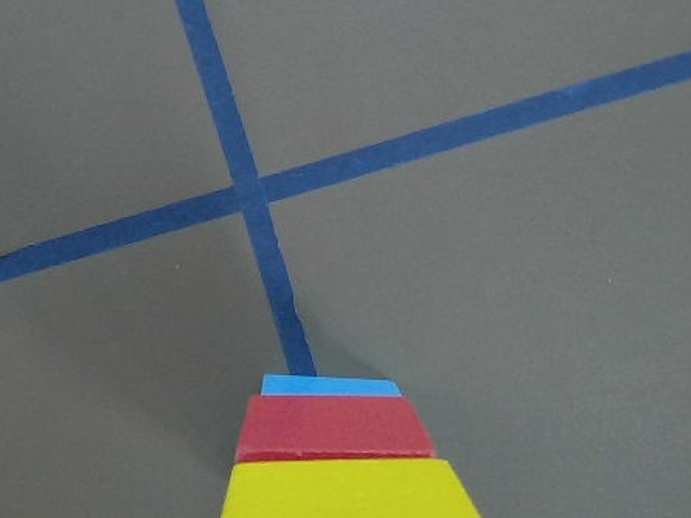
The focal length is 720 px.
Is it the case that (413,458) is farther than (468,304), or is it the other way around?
(468,304)

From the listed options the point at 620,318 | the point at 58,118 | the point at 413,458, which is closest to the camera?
the point at 413,458

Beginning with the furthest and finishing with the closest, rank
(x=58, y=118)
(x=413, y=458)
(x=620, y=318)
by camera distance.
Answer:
(x=620, y=318)
(x=58, y=118)
(x=413, y=458)

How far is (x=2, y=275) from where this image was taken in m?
0.264

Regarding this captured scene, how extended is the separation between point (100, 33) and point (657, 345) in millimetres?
240

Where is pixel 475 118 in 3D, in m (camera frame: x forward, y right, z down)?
(0.271, 0.048, -0.052)

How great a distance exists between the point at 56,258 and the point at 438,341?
148mm

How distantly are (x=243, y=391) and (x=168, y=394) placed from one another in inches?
1.12

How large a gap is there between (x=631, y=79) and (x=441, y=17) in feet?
0.244

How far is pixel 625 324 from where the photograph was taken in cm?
28.2

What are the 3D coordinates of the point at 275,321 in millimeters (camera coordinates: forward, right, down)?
(273, -27, 24)

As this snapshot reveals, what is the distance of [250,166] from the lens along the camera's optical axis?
0.876 ft

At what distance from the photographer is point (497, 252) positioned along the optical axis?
0.907ft

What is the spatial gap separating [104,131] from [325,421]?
5.38 inches

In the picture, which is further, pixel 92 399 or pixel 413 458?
pixel 92 399

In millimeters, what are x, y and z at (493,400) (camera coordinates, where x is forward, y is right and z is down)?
(282, 56, 54)

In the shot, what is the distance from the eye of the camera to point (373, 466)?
0.565ft

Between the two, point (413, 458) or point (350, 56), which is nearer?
point (413, 458)

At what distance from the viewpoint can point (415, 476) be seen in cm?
16.8

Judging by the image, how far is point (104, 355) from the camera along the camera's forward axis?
27.0 cm

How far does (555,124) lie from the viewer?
0.273m

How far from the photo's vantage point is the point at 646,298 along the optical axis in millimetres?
282

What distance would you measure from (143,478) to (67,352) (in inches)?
2.23
